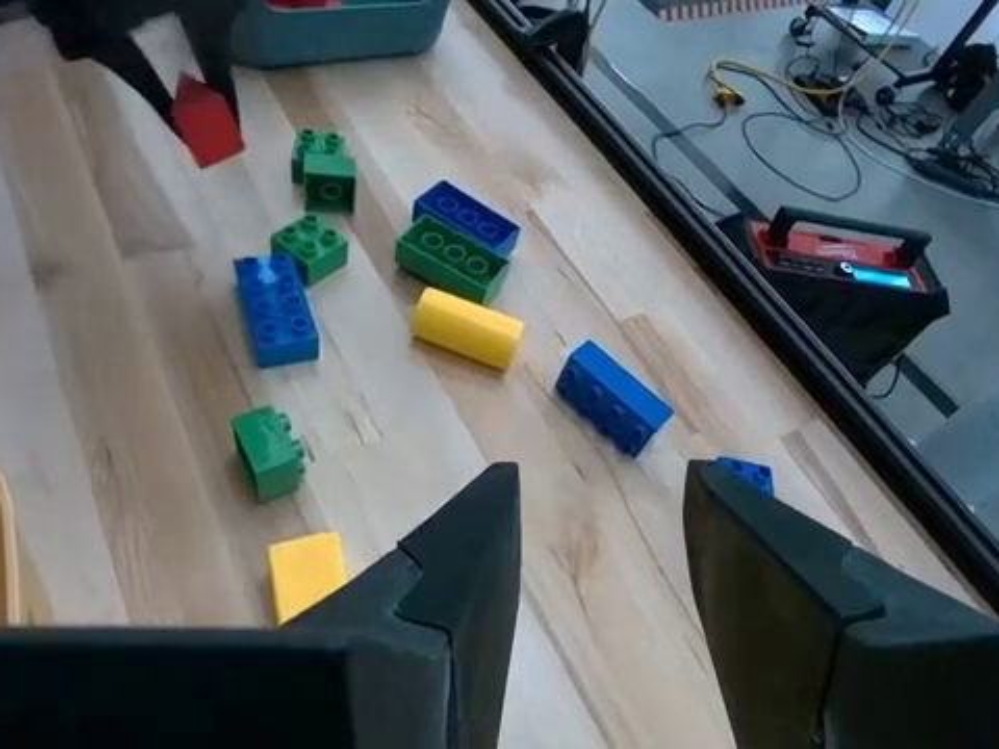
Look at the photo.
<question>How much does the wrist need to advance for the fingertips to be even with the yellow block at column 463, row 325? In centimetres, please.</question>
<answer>27.3 centimetres ahead.</answer>
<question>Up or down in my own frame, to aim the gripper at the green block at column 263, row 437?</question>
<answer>You'd move down.</answer>
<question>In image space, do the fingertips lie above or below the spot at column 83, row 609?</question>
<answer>In the shot, the fingertips are above the spot at column 83, row 609.</answer>
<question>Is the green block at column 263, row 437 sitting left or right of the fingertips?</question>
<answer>From what I can see, left.</answer>
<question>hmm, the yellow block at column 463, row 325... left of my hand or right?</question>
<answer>Hmm, left.</answer>
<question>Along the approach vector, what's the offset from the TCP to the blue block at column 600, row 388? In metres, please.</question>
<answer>Around 0.254 metres forward.</answer>
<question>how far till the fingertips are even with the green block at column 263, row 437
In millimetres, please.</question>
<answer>Approx. 182 millimetres.</answer>
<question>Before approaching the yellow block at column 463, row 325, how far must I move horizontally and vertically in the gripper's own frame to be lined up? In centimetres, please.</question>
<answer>Shift 5.1 centimetres left and 5.1 centimetres down.</answer>
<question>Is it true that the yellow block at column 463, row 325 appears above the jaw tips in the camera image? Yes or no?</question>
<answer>Yes.</answer>
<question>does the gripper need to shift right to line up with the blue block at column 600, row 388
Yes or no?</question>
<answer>Yes.</answer>
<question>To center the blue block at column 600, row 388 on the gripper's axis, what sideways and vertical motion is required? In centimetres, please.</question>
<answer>It's 2.6 centimetres right and 8.1 centimetres down.</answer>
